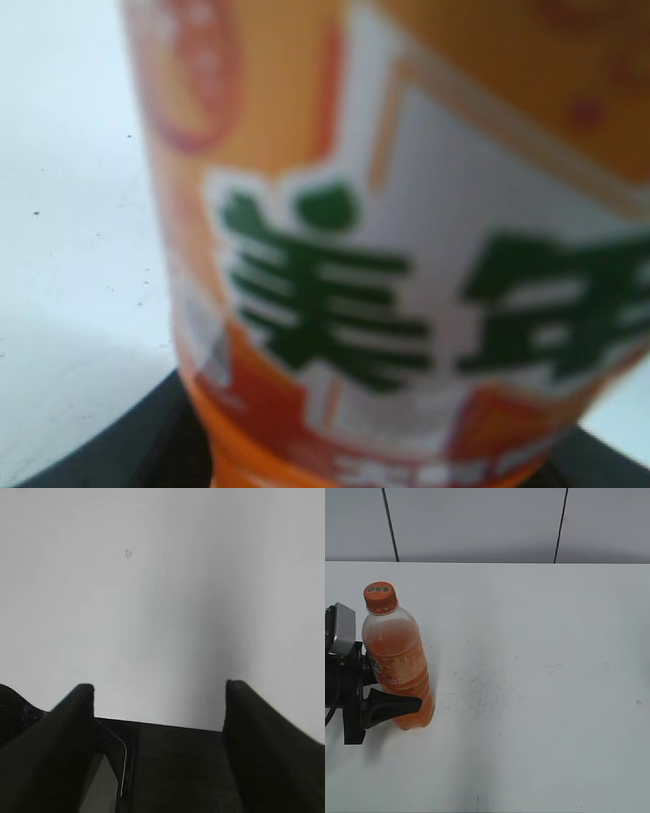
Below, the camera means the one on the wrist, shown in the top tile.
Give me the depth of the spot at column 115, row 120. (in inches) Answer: 11.2 in
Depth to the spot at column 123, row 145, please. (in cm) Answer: 27.0 cm
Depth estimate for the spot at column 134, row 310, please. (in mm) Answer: 198 mm
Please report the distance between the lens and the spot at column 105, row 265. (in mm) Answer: 213 mm
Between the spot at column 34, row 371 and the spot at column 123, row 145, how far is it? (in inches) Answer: 5.2 in
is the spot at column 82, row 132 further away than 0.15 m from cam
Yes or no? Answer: yes
